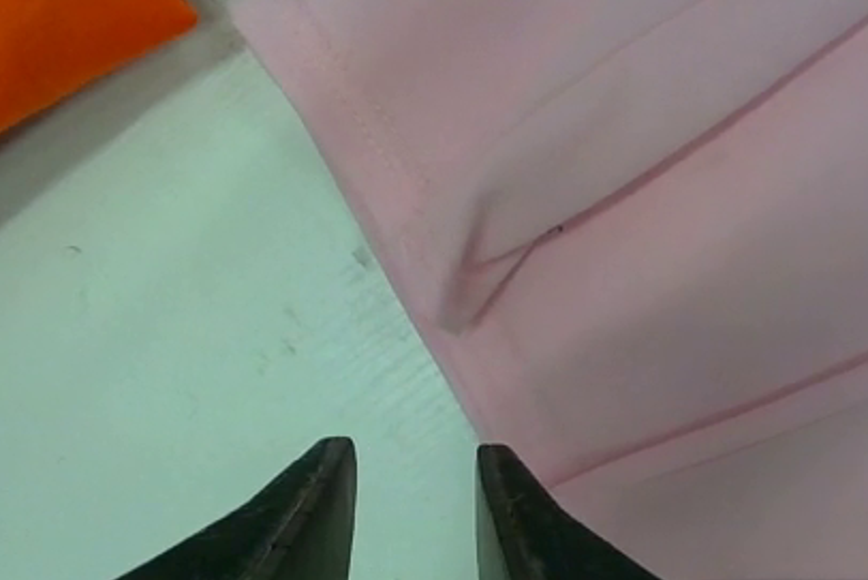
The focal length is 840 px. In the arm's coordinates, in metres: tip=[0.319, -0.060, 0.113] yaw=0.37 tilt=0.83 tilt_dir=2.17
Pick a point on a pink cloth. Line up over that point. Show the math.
Pink cloth: at (725, 144)
Where the gripper would land: (510, 393)
Error right in the image ≈ 0.058 m
Error up in the image ≈ 0.070 m
Image right, in the arm's axes = (cos(yaw), sin(yaw)) = (cos(0.37), sin(0.37)) = (0.932, 0.362)
Image up, in the arm's axes = (-sin(yaw), cos(yaw)) = (-0.362, 0.932)
Move = error right · image right + error up · image up = 0.058 · (0.932, 0.362) + 0.070 · (-0.362, 0.932) = (0.029, 0.086) m
Goal = tip + move = (0.319, -0.060) + (0.029, 0.086) = (0.348, 0.026) m
Length of the move = √(0.029² + 0.086²) = 0.091 m
Lined up before the move (within 0.02 m)? 0.091 ≥ 0.02, so no
